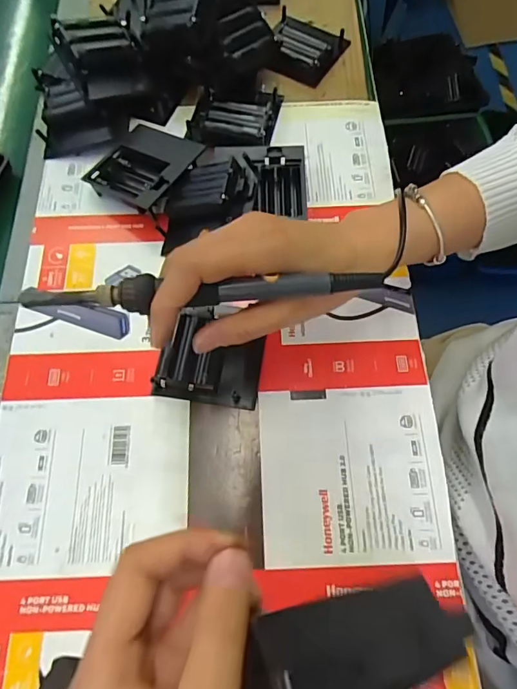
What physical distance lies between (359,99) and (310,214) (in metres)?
0.148

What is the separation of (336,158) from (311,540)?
1.069ft

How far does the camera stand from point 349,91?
448 millimetres

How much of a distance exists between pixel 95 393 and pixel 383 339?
22.4 cm

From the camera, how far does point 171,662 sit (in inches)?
7.28

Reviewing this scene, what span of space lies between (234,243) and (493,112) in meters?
1.120

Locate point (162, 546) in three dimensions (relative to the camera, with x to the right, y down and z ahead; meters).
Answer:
(-0.039, 0.083, 0.183)

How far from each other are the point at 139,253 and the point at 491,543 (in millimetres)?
328

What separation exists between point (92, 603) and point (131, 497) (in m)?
0.067

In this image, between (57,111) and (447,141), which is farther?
(447,141)

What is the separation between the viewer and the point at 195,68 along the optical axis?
0.411 m

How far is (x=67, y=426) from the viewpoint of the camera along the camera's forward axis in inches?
12.82

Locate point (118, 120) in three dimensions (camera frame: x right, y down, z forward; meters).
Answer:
(-0.131, -0.211, 0.420)

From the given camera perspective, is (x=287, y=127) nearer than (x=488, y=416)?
No

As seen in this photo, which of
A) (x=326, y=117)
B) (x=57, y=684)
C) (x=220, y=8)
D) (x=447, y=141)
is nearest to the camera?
(x=57, y=684)

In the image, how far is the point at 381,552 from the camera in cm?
29.2

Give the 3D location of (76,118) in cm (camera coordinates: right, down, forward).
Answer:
(-16.8, -20.9, 41.2)

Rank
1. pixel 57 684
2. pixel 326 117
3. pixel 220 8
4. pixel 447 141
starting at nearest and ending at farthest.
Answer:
pixel 57 684 → pixel 220 8 → pixel 326 117 → pixel 447 141

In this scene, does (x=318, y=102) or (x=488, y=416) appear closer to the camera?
(x=488, y=416)

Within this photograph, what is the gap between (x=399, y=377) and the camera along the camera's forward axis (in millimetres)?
336

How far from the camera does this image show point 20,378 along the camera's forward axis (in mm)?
339

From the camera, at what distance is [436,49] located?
3.451 feet

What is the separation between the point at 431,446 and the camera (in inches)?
12.42
